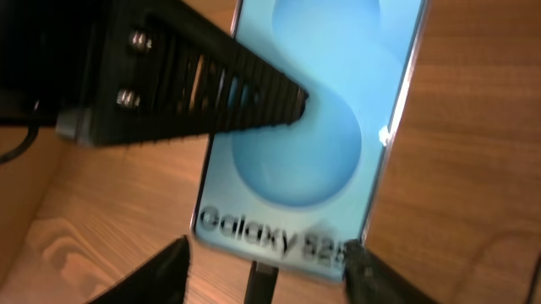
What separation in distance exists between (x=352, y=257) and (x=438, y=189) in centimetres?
28.5

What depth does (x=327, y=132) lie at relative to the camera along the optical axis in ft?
0.356

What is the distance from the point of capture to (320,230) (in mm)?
107

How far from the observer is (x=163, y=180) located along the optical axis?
0.522 metres

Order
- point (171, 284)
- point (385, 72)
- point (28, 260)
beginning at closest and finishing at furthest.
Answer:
point (171, 284)
point (385, 72)
point (28, 260)

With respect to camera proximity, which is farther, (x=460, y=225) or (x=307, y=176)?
(x=460, y=225)

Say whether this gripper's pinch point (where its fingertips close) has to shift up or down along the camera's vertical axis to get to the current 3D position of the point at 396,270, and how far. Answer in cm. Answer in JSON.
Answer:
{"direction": "down", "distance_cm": 10.0}

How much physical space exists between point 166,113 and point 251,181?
0.041 m

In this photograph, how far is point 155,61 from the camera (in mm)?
90

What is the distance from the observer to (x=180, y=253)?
8.2 cm

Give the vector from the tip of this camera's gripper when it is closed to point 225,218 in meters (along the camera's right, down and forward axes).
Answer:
(-0.017, -0.007, 0.017)

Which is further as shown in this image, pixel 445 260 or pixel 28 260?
pixel 28 260

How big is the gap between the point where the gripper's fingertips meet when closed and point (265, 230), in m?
0.015

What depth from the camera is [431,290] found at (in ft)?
0.939

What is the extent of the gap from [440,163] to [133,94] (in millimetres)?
340

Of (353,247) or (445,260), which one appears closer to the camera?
(353,247)

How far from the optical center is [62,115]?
0.301 ft

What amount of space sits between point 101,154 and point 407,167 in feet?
2.123

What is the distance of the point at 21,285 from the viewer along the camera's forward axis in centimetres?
62.1

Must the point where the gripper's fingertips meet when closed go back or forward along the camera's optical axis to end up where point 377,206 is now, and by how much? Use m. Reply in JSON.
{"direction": "forward", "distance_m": 0.242}

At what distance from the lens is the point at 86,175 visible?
64.5 centimetres

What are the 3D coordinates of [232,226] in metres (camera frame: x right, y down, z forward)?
(-0.014, 0.031, 0.112)

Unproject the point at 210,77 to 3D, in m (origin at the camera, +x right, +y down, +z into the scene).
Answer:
(-0.020, -0.026, 0.096)

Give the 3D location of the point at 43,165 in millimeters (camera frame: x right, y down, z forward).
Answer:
(-572, 38, 692)

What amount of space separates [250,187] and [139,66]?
5.9 centimetres

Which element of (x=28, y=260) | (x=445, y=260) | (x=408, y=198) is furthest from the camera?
(x=28, y=260)

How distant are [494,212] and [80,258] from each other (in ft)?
2.288
